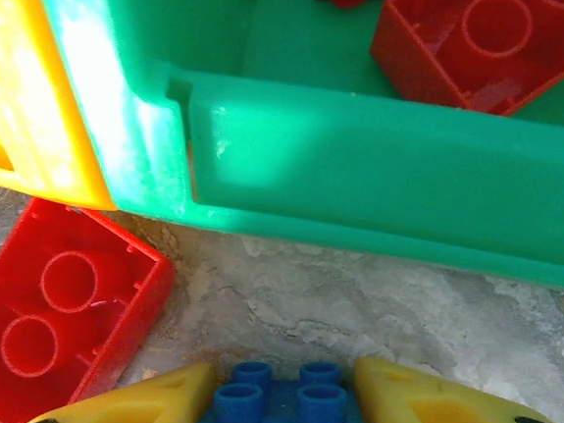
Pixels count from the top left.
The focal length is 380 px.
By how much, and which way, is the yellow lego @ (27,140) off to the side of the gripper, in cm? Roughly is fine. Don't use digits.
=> four centimetres left
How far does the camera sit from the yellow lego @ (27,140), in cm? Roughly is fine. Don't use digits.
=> six centimetres
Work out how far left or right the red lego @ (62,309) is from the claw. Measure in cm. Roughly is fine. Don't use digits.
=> five centimetres left
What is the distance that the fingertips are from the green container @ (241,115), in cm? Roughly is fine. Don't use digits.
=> seven centimetres
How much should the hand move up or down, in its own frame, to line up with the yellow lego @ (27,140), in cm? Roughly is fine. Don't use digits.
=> six centimetres up
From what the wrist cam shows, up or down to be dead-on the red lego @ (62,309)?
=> up
